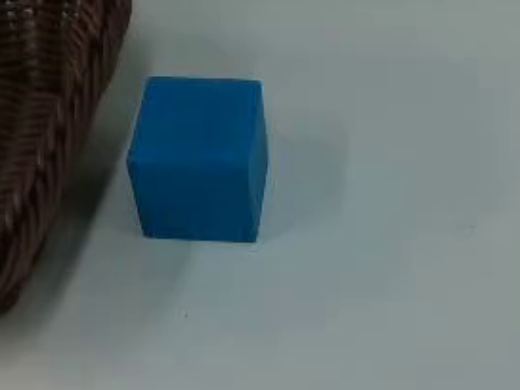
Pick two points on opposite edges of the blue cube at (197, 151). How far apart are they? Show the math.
Physical span ≈ 6.8 cm
Endpoints: (195, 239), (200, 78)
Apparent span = √((200 - 195)² + (239 - 78)²) = 161 px
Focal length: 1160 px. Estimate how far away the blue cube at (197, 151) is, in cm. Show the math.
Distance from the camera = focal length × physical span / apparent span = 1160 × 6.8 / 161 = 49.0 cm
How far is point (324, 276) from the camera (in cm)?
48.2
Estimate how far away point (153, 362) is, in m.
0.459
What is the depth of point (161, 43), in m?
0.578
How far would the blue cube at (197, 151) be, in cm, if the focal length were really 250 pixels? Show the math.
Distance from the camera = focal length × physical span / apparent span = 250 × 6.8 / 161 = 10.6 cm
